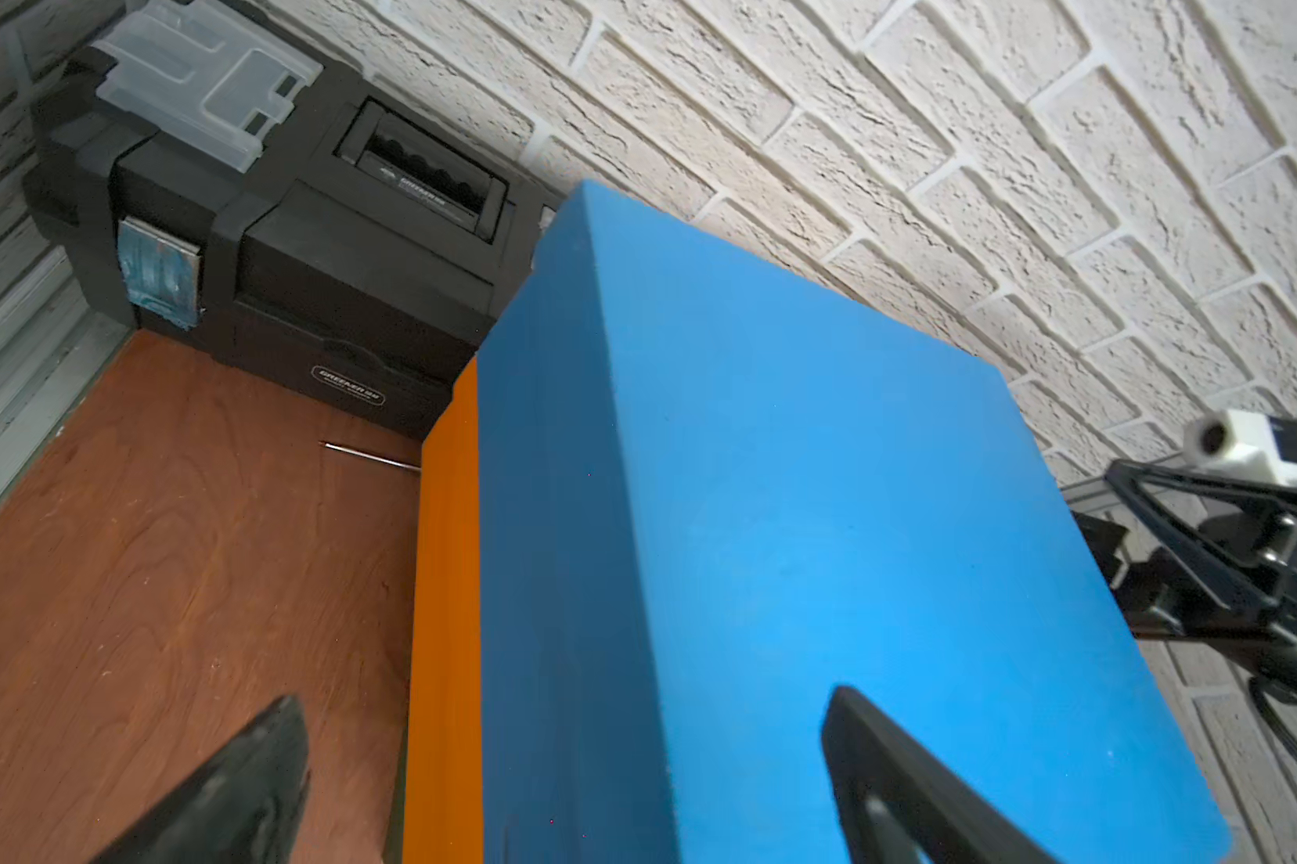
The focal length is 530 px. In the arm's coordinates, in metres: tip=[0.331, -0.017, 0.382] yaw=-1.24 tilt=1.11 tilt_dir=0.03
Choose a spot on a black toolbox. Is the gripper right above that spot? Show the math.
Black toolbox: at (349, 249)
Going straight down, the gripper lands at: (515, 711)
Gap right in the image ≈ -0.056 m
Gap up in the image ≈ 0.266 m
Image right, in the arm's axes = (cos(yaw), sin(yaw)) = (cos(-1.24), sin(-1.24)) = (0.325, -0.946)
Image up, in the arm's axes = (-sin(yaw), cos(yaw)) = (0.946, 0.325)
Move = gap right × image right + gap up × image up = -0.056 × (0.325, -0.946) + 0.266 × (0.946, 0.325) = (0.233, 0.139) m
Target = tip + move = (0.331, -0.017) + (0.233, 0.139) = (0.564, 0.122) m
Distance to move = √(0.233² + 0.139²) = 0.271 m
Lined up (within 0.02 m)? 0.271 ≥ 0.02, so no
